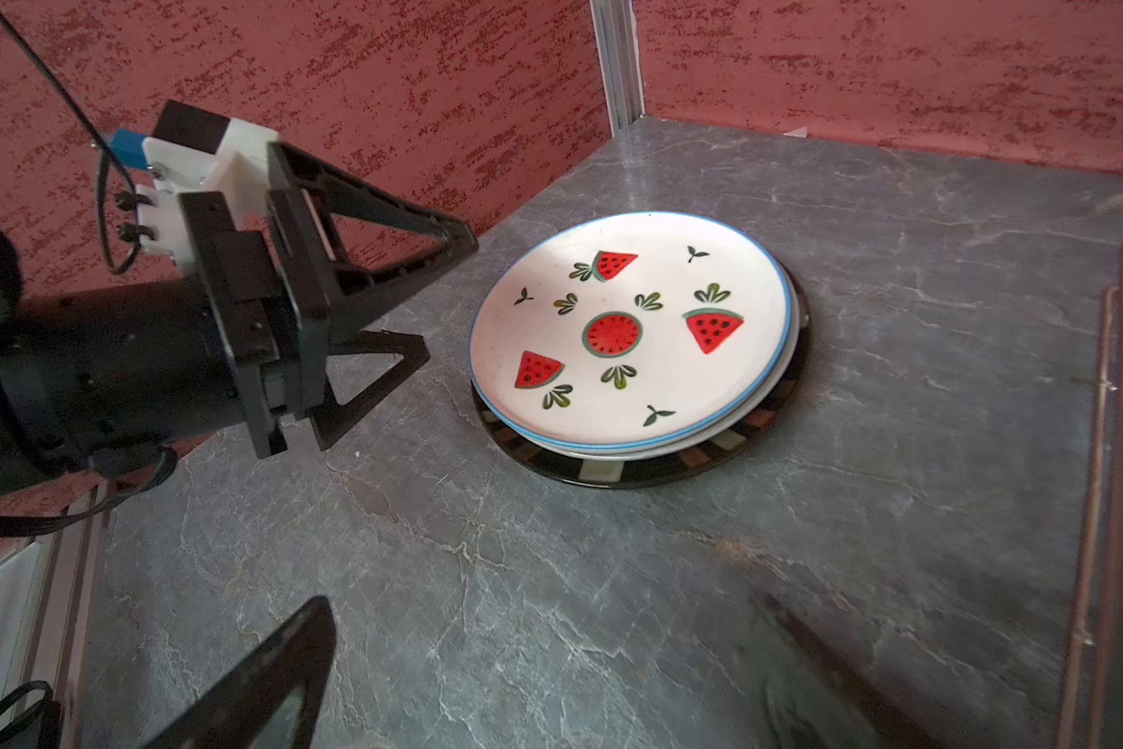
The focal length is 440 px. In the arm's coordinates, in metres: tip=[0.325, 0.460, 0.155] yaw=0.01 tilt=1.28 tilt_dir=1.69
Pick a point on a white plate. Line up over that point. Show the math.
White plate: at (592, 315)
Where the gripper would land: (631, 732)
Gap right in the picture ≈ 0.016 m, ignoring height (the point only appears left of the landing spot because of the viewpoint)
Gap up in the picture ≈ 0.217 m
Picture right, in the arm's axes = (cos(yaw), sin(yaw)) = (cos(0.01), sin(0.01)) = (1.000, 0.010)
Picture up, in the arm's axes = (-sin(yaw), cos(yaw)) = (-0.010, 1.000)
Move = gap right × picture right + gap up × picture up = 0.016 × (1.000, 0.010) + 0.217 × (-0.010, 1.000) = (0.014, 0.217) m
Target = tip + move = (0.325, 0.460) + (0.014, 0.217) = (0.339, 0.677) m
Length of the move = √(0.014² + 0.217²) = 0.217 m
Lined up to begin with (within 0.02 m)? 0.217 ≥ 0.02, so no
